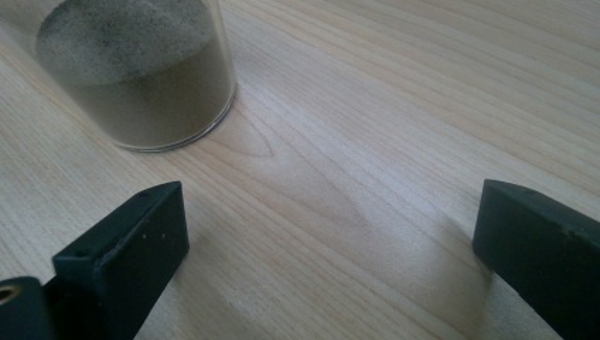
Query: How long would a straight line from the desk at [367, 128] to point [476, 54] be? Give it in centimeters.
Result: 8
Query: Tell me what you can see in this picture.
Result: A clear round container with grey, sand-like material in it stands on a light wood-grain surface, with two dark gripper jaws open at the lower edges.
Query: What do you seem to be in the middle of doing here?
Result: Possibly reaching for a container
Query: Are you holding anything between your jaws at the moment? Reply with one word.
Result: No
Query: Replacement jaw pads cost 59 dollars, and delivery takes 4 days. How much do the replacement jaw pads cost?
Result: The replacement jaw pads cost 59 dollars.
